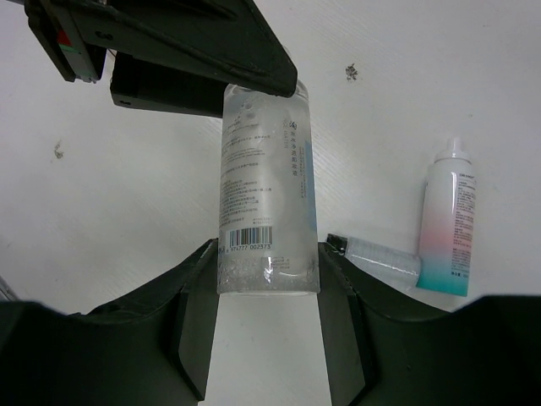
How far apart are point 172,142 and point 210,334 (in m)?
0.30

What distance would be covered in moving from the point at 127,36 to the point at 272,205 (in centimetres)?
7.6

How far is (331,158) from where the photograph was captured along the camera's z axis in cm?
36.4

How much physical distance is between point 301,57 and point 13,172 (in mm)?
365

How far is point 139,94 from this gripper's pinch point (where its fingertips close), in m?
0.10

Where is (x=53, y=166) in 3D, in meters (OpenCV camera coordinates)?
(-0.249, -0.041, 0.384)

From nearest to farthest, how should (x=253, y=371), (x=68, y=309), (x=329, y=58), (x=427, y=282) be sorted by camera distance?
(x=427, y=282) → (x=253, y=371) → (x=68, y=309) → (x=329, y=58)

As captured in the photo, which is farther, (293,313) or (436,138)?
(436,138)

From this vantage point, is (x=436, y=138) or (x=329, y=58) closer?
(x=436, y=138)

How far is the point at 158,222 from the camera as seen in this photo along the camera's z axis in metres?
0.36

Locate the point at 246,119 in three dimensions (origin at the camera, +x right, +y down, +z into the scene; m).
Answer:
(-0.009, -0.034, 0.140)

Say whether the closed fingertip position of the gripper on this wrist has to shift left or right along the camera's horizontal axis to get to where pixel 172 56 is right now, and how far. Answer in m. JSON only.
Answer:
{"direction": "left", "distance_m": 0.033}

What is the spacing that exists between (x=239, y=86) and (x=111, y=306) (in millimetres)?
102

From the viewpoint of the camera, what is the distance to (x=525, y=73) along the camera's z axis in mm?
367

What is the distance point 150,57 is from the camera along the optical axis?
0.383 feet

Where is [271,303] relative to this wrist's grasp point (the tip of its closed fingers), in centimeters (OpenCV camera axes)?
(0.4, 8.2, 18.8)

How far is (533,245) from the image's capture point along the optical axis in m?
0.33

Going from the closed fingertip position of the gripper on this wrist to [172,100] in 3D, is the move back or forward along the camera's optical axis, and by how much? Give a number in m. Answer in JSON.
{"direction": "forward", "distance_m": 0.019}

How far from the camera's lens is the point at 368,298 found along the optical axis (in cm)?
8.1

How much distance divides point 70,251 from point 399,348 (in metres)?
0.39

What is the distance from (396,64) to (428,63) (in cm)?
3.7

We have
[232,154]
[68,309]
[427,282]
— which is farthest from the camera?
[68,309]

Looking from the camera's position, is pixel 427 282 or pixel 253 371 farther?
pixel 253 371

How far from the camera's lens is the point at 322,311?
0.13 meters

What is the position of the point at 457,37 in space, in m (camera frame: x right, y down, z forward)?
(0.221, -0.190, 0.382)

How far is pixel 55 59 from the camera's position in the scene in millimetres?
130

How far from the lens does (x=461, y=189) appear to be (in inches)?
12.03
